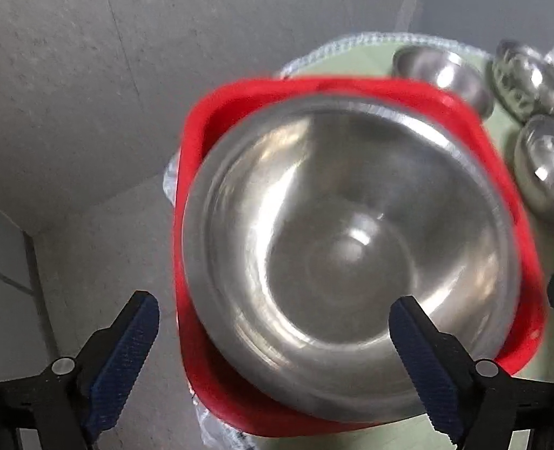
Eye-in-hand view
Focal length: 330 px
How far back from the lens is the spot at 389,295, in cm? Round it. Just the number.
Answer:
24
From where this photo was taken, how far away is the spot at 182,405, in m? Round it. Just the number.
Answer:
1.06
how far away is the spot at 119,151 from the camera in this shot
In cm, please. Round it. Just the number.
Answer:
102
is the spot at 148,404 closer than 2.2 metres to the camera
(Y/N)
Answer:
Y
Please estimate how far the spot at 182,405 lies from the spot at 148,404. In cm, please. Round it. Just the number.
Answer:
13
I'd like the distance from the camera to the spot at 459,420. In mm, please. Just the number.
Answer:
62
